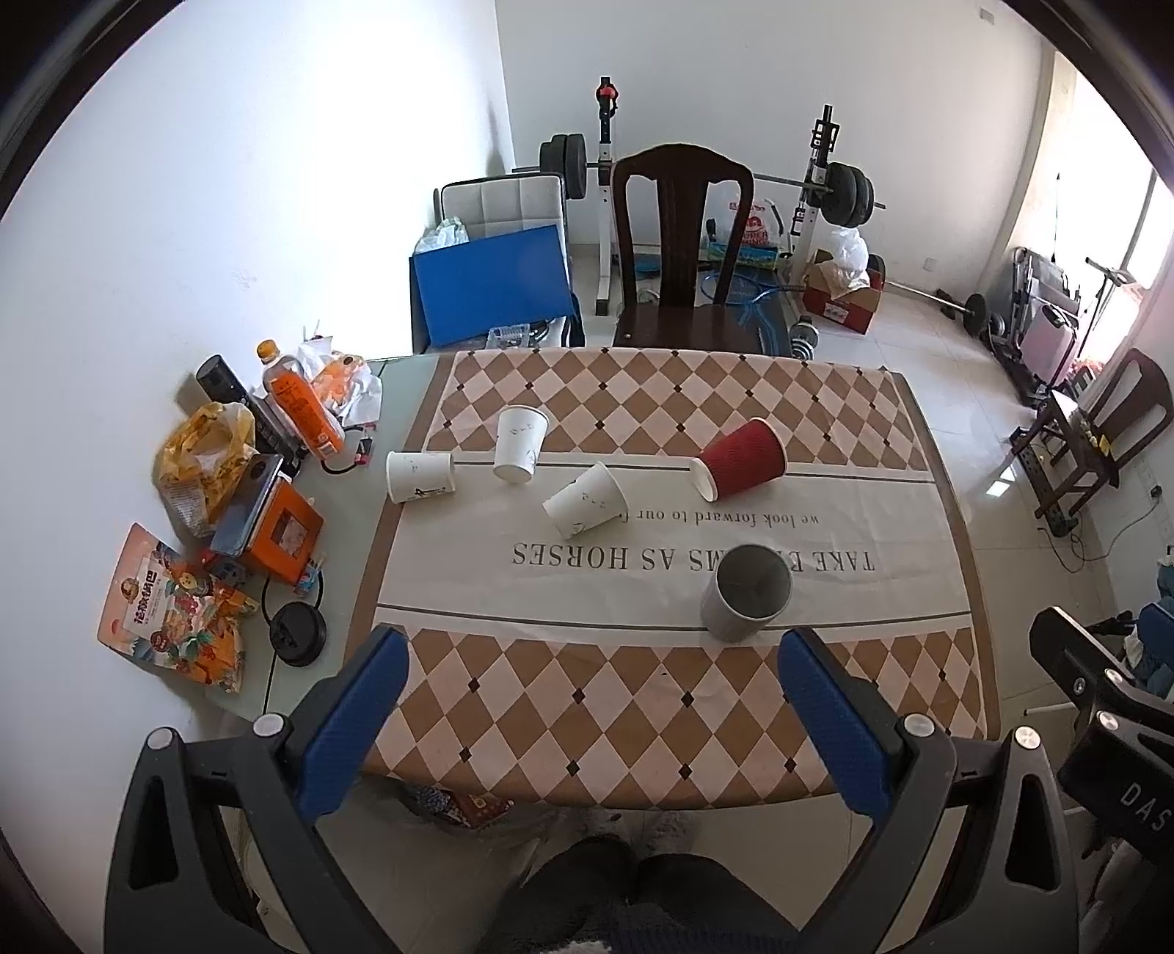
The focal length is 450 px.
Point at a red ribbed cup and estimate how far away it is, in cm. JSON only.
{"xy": [742, 458], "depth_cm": 55.0}
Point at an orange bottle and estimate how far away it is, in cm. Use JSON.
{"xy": [296, 401], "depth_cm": 56.5}
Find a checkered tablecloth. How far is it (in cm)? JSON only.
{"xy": [661, 705], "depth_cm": 46.4}
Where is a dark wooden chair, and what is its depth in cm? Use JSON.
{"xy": [682, 249], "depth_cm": 123.1}
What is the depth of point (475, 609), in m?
0.538
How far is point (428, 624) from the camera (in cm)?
52.7
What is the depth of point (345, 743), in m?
0.076
